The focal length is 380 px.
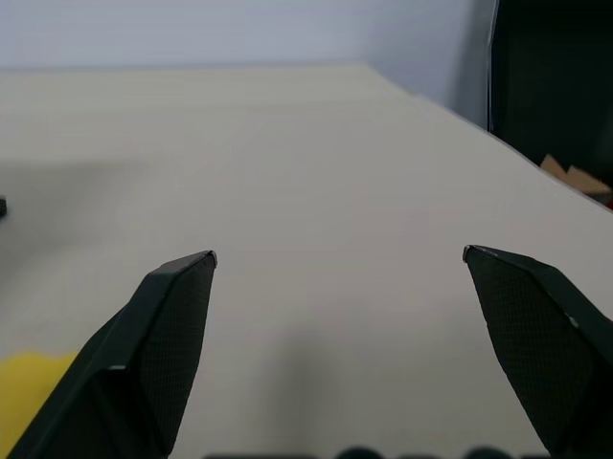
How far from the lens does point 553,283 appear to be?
0.073 m

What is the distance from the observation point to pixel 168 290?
7.1 centimetres

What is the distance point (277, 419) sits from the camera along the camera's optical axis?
131 mm

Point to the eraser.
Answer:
[24,386]

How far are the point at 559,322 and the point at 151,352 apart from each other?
72mm

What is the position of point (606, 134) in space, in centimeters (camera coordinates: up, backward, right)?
(18.9, -74.3, 60.7)

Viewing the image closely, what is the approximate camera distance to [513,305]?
81mm

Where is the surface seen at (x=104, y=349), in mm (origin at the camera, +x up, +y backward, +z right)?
(-19, -60, -32)

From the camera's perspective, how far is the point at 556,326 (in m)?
0.068

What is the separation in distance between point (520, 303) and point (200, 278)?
7.1 cm

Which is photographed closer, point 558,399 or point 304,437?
point 558,399

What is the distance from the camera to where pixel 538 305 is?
7.2cm

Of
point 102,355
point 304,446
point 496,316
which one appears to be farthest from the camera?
point 304,446

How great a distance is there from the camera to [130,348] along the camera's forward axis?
0.060m

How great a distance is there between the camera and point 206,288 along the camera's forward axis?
0.096 m

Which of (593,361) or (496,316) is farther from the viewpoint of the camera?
(496,316)
